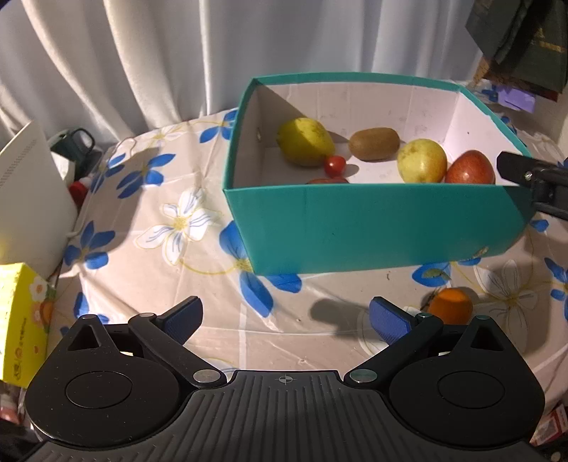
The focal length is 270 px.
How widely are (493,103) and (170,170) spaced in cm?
75.8

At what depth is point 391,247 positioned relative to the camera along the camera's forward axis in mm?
206

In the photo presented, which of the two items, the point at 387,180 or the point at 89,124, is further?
the point at 89,124

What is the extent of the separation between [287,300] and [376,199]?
0.12 m

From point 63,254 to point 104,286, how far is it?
0.13 m

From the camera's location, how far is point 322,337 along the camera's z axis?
0.677 feet

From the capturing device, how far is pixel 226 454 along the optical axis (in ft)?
0.12

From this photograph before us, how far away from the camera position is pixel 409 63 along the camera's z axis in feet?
1.47

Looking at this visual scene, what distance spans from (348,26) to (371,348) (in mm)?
522

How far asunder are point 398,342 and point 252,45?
18.70 inches

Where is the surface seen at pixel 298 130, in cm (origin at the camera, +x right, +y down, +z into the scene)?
(1.6, -12.1, 29.2)

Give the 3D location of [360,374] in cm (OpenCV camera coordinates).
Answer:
(2.0, 3.7, 6.2)

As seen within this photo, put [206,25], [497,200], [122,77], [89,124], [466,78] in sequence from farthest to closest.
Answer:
[466,78] > [89,124] > [122,77] > [206,25] > [497,200]

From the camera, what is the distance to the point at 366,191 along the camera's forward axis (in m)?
0.15

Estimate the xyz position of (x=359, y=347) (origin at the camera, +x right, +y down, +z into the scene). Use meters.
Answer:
(0.062, 0.092, 0.198)

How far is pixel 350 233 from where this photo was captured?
19.1 centimetres

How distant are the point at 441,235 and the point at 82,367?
0.778 ft

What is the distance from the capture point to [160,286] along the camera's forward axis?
0.25 meters

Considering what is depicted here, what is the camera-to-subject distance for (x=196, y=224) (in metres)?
0.29

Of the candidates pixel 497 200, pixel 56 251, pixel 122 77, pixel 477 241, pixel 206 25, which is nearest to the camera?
pixel 497 200

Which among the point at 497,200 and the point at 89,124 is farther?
the point at 89,124

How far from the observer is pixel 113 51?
0.30 m

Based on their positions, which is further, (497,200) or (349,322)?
(349,322)
